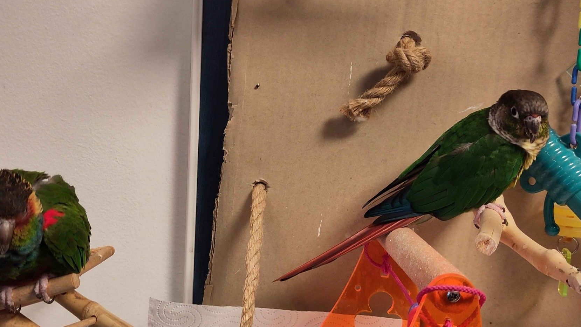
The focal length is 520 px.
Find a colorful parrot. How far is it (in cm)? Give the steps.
Position in the image: (457, 171)
Edges: (278, 279), (545, 110)
Apparent size = sqrt((545 - 278)^2 + (279 - 110)^2) = 316 px
True size: about 22.6 cm
Depth = focal length * true size / apparent size = 520 * 22.6 / 316 = 37.2 cm
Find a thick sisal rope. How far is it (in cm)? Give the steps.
Position in the image: (400, 72)
Edges: (350, 119), (420, 39)
Apparent size = sqrt((420 - 350)^2 + (119 - 39)^2) = 106 px
True size: about 8.8 cm
Depth = focal length * true size / apparent size = 520 * 8.8 / 106 = 43.2 cm
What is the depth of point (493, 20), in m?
0.44
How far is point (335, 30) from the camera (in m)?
0.45
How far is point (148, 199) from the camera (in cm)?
49.1
